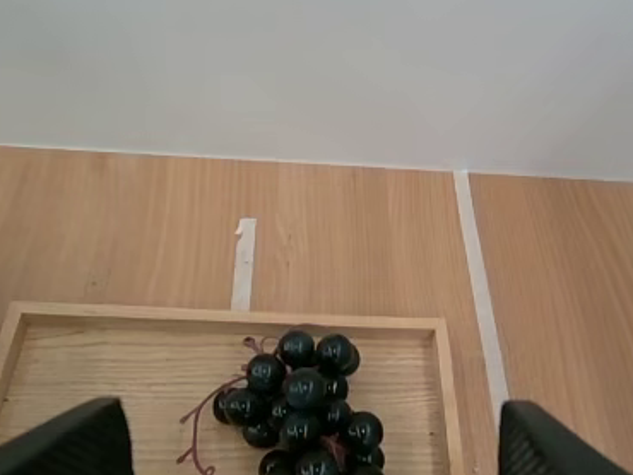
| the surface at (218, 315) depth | 40.8 cm |
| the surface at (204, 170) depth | 51.3 cm |
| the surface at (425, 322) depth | 41.3 cm |
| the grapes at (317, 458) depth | 32.1 cm |
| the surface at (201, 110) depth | 48.4 cm |
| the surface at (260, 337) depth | 41.6 cm |
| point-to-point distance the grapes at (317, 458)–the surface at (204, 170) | 26.2 cm |
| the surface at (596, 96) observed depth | 46.5 cm |
